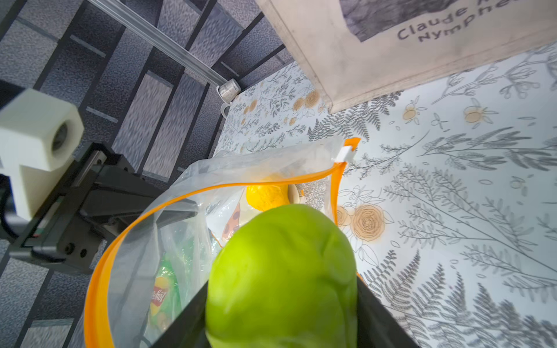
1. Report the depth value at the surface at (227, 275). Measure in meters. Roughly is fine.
0.07 meters
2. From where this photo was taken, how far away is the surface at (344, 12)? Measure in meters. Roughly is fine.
0.20 meters
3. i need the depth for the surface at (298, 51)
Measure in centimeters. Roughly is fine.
26 centimeters
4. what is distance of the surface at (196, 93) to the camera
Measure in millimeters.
716 millimeters
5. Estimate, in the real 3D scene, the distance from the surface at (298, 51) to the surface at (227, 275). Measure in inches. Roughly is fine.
11 inches
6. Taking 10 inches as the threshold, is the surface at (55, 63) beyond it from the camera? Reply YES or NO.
YES
